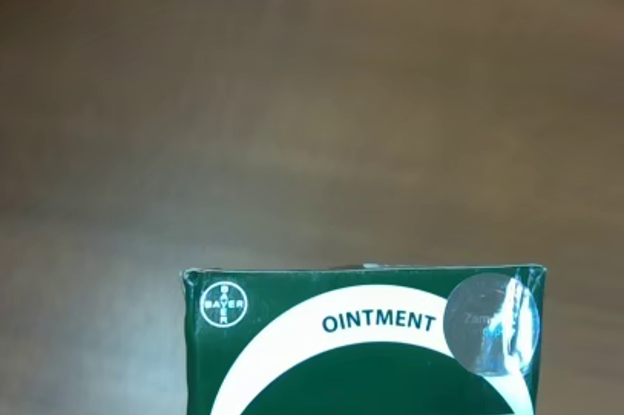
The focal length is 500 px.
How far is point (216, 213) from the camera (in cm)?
29.3
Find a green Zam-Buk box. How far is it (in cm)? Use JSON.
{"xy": [362, 368], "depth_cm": 8.2}
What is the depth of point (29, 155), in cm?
29.8
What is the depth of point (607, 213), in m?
0.31
